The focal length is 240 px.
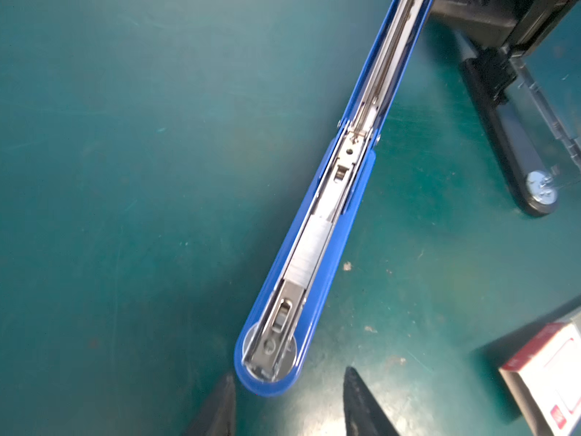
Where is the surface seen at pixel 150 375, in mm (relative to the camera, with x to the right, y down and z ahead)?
(-71, 75, 118)

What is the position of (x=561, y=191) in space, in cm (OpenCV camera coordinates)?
(24.3, -2.2, 22.2)

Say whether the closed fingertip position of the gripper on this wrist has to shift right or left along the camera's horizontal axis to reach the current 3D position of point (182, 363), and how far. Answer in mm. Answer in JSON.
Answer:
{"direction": "left", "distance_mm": 55}

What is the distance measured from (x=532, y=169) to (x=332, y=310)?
0.700 feet

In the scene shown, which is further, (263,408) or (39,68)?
(39,68)

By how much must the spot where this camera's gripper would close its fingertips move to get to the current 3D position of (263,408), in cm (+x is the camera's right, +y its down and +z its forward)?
(-1.2, 3.7, 3.2)

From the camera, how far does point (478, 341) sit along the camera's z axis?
159mm

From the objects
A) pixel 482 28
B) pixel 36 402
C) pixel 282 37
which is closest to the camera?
pixel 36 402

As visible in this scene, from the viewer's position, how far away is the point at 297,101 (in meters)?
0.195

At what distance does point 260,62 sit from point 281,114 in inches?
1.86

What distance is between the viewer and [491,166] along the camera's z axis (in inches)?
8.45

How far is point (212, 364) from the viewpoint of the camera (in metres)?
0.125

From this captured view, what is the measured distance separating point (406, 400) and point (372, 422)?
10.0 cm

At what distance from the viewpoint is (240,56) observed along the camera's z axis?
0.649ft

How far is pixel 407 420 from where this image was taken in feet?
0.441

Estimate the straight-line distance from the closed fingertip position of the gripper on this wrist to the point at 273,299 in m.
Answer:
0.028

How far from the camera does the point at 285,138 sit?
181mm

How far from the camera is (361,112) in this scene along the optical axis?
136mm

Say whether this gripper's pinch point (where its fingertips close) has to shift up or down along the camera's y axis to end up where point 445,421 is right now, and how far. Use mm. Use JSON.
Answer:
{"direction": "down", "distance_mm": 56}

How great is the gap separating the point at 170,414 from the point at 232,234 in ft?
0.300

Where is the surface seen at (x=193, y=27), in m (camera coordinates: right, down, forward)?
(-0.076, -0.137, 0.198)

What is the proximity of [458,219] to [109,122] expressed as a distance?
9.99 inches

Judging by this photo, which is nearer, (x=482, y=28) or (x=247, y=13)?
(x=482, y=28)

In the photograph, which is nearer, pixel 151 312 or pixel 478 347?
pixel 151 312

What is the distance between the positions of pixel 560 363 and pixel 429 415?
0.093 metres

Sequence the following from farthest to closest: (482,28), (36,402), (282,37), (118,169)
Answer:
(282,37) → (482,28) → (118,169) → (36,402)

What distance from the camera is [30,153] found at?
0.143 meters
